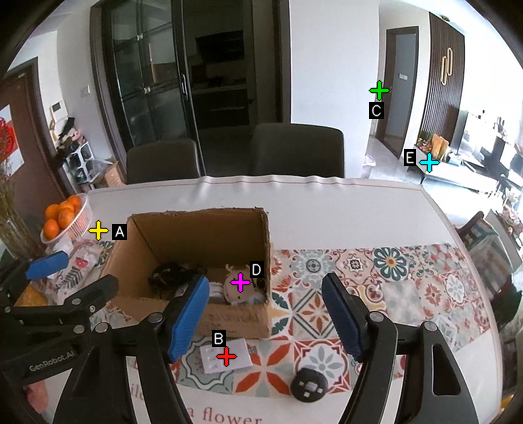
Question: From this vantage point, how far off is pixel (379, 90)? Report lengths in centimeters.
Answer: 245

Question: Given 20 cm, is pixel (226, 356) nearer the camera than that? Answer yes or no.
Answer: no

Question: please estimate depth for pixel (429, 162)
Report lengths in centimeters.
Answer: 165

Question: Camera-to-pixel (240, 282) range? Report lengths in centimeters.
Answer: 31

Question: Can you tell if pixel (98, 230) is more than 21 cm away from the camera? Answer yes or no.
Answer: yes

